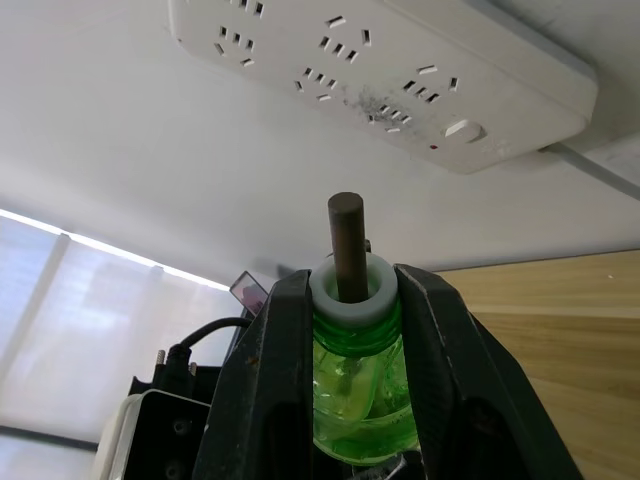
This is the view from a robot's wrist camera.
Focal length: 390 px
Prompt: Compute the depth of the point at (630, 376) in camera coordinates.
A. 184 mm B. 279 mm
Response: B.

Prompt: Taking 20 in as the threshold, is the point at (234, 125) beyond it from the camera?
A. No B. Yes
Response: A.

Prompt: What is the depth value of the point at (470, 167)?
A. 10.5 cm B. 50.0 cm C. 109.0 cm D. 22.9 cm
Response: D.

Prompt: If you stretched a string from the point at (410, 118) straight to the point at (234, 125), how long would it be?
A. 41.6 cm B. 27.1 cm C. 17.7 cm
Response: C.

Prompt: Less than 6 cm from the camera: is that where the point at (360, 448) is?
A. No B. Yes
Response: A.

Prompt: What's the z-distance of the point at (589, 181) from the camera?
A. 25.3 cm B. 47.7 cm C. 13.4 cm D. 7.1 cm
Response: A.

